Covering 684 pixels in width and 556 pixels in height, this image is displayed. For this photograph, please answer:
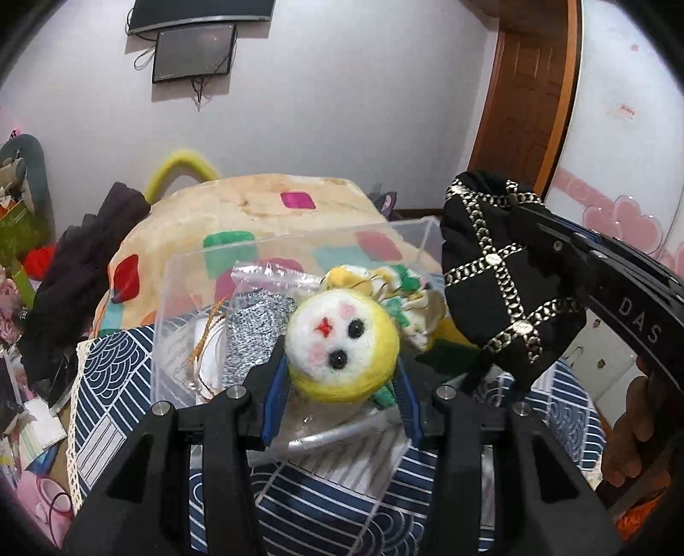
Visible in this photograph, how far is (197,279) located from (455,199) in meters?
0.201

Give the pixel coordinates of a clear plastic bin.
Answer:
(180,300)

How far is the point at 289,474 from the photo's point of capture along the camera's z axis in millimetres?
139

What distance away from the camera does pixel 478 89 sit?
1.545 m

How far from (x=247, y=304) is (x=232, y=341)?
0.85 inches

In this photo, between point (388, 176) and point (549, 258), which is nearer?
point (549, 258)

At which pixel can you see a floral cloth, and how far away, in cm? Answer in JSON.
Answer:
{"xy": [402, 295], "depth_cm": 16.5}

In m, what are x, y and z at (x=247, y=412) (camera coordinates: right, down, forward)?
(-0.029, 0.042, 0.069)

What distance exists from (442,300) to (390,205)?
1.517m

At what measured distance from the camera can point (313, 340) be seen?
0.305ft

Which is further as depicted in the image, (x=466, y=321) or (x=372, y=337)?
(x=466, y=321)

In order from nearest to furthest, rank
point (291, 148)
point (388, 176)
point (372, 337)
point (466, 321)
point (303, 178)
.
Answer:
point (372, 337)
point (466, 321)
point (303, 178)
point (291, 148)
point (388, 176)

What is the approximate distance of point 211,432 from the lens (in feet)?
0.184

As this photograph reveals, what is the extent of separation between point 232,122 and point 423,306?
4.567 ft

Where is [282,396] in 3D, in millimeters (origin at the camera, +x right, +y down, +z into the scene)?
(-22, 44, 88)

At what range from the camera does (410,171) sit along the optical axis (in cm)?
182.5

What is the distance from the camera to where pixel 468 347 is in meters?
0.168

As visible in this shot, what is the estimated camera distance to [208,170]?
1.190 m

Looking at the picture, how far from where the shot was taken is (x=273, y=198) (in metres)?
0.667
